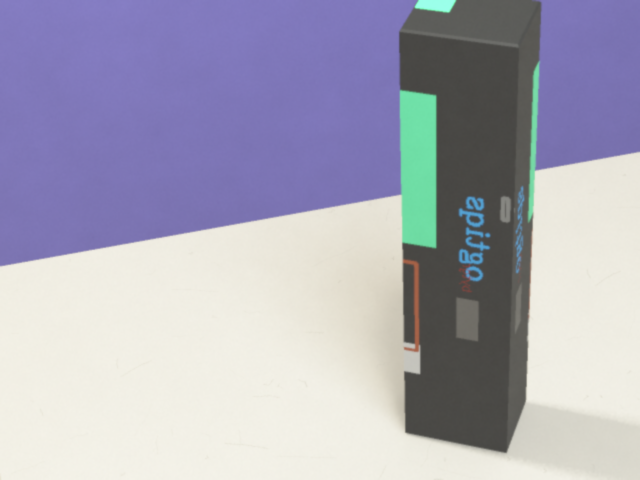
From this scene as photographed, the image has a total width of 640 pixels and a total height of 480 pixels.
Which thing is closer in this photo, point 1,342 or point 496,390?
point 496,390

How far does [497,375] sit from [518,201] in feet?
0.26

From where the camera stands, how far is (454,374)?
2.293 feet

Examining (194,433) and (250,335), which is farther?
(250,335)

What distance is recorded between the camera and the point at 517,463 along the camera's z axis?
0.71 meters

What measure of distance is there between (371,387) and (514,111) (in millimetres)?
177

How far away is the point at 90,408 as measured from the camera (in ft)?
2.45

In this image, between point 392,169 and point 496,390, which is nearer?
point 496,390

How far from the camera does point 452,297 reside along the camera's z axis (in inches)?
26.63

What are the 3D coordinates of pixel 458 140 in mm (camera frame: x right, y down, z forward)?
(50, -36, 633)

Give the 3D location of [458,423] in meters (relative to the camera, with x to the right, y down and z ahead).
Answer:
(0.056, 0.074, 0.713)

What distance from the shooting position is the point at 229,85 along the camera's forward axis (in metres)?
1.15

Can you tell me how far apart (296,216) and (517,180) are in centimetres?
23.2

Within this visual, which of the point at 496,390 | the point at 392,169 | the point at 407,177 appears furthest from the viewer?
the point at 392,169

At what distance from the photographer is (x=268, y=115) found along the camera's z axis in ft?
3.83

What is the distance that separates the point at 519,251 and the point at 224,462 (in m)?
0.15

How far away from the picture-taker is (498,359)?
0.69 metres

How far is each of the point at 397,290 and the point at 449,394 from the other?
108 millimetres

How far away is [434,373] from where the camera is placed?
0.70 m

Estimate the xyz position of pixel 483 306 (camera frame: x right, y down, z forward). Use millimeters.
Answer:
(63, 25, 674)

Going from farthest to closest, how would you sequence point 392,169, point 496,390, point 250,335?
point 392,169 → point 250,335 → point 496,390

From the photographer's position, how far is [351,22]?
45.03 inches

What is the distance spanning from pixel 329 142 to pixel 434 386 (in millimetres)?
504
